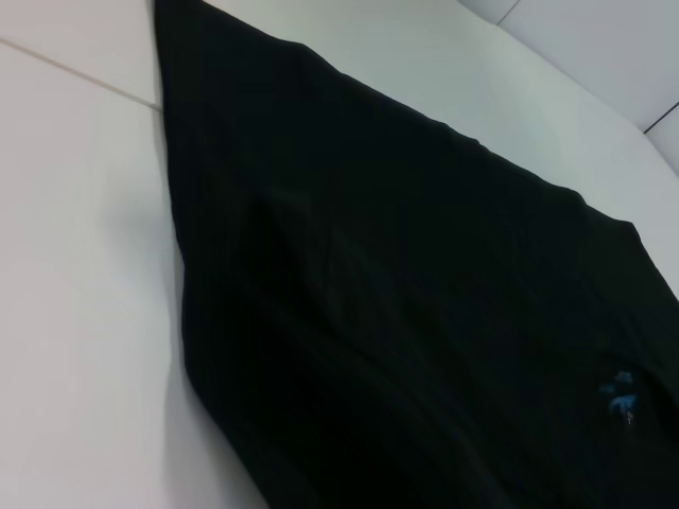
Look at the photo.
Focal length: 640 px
Q: Pixel [299, 125]: less than 200 millimetres from camera?
A: no
Q: Depth to pixel [228, 327], please.
A: approx. 239 millimetres
Q: Check whether the distance from the camera to pixel [608, 109] is below 1600 millimetres.
A: yes
Q: depth check: pixel [518, 198] beyond pixel [645, 177]?
A: no
Q: Not the pixel distance, the real one: how far is pixel [299, 125] from pixel [578, 205]?
A: approx. 333 millimetres
